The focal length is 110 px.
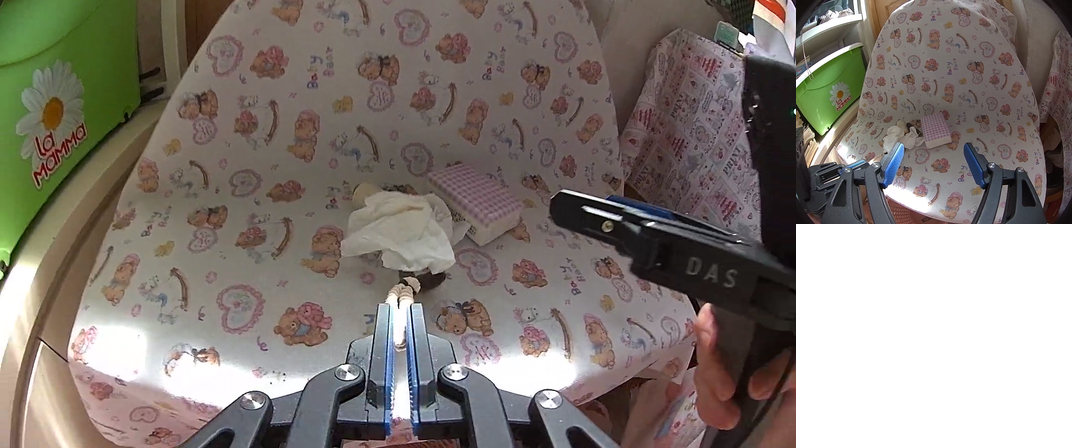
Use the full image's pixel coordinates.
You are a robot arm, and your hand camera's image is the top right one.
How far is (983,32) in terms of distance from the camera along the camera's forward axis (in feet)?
0.462

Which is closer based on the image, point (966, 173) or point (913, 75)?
point (966, 173)

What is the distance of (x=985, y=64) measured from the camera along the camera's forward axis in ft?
0.615

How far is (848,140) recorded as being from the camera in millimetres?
261

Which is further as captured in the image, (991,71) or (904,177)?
(991,71)

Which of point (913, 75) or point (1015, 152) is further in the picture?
point (913, 75)

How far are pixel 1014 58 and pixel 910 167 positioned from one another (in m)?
0.302

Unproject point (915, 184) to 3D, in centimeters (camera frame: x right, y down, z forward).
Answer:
(-3.1, 11.8, 15.5)

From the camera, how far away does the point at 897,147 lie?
0.334ft

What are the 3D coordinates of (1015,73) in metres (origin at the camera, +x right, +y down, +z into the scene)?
(0.176, -0.092, 0.165)

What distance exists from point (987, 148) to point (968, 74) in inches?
6.40

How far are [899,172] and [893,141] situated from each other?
0.061 metres

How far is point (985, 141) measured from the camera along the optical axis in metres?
0.195

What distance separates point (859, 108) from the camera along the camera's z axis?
0.330 meters

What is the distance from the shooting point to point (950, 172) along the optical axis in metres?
0.164

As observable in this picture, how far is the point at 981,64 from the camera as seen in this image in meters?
0.190

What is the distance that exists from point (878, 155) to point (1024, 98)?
376 millimetres

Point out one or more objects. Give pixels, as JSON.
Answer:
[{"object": "green box", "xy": [830, 96]}]
